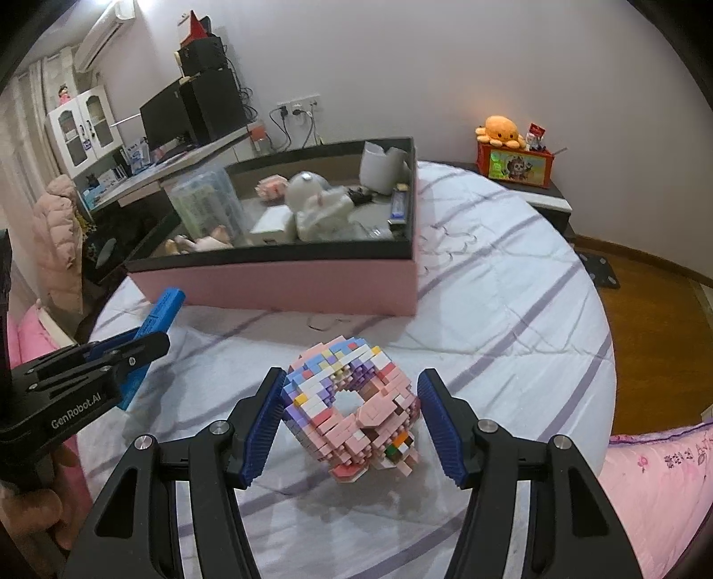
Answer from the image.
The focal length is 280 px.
Would you say the pink box seen at (276, 284) sits under 400mm away from the camera? Answer yes or no.

yes

What distance is the orange plush seen at (499, 128) from the camera at?

around 795mm

Estimate the distance between the camera and the pastel toy-brick donut seen at (352, 414).

around 91mm

The surface at (356, 305) — depth?

around 182mm

The surface at (521, 310) and the surface at (232, 282): which of them is farther from the lens?

the surface at (232, 282)

When you look at this picture and think about how far things are from the camera, which would you say is nearer, the surface at (126, 309) or the highlighter seen at (162, 307)?

the highlighter seen at (162, 307)

Tell me if the surface at (567, 299) is farther away than the surface at (180, 189). Answer yes or no.

no

Estimate the distance that separates the pastel toy-brick donut seen at (352, 414) and the pink box seen at (276, 284).

around 117mm

